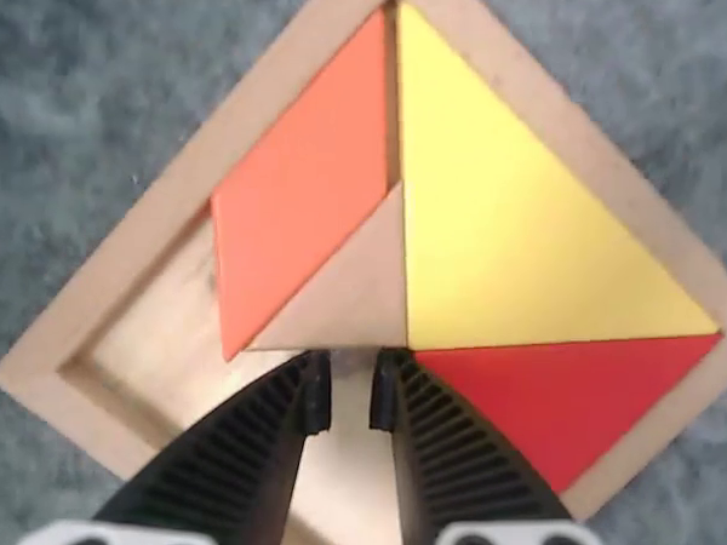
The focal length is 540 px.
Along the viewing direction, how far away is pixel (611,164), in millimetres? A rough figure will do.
approximately 117mm
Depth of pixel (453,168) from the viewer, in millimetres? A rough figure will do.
approximately 116mm
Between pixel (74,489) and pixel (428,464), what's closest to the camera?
pixel (428,464)
